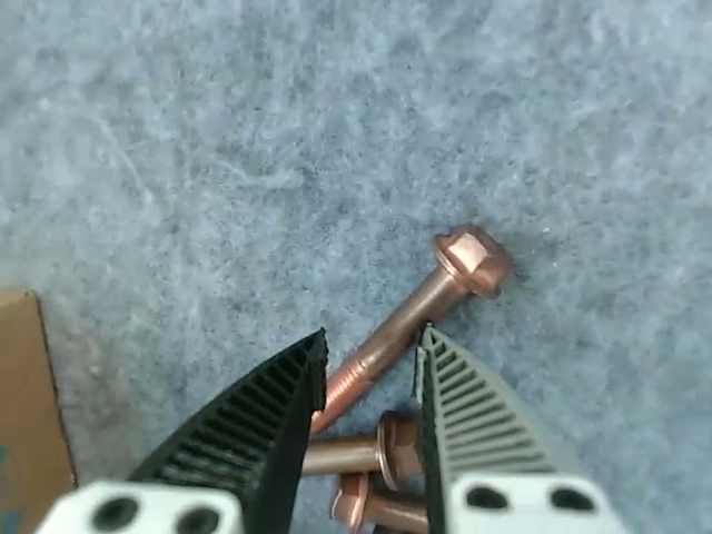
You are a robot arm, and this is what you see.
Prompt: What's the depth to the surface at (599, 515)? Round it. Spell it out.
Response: Seven centimetres.

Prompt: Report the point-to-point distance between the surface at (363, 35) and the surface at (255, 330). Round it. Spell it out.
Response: Eight centimetres.

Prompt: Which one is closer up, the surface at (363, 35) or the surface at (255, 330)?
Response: The surface at (363, 35).

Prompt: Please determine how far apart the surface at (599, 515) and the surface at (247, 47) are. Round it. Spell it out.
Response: Twelve centimetres.

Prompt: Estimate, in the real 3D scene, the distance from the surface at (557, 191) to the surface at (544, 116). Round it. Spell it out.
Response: Two centimetres.

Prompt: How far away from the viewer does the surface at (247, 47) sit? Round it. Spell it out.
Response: Twelve centimetres.

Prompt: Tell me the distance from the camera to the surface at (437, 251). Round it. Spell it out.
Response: Twelve centimetres.

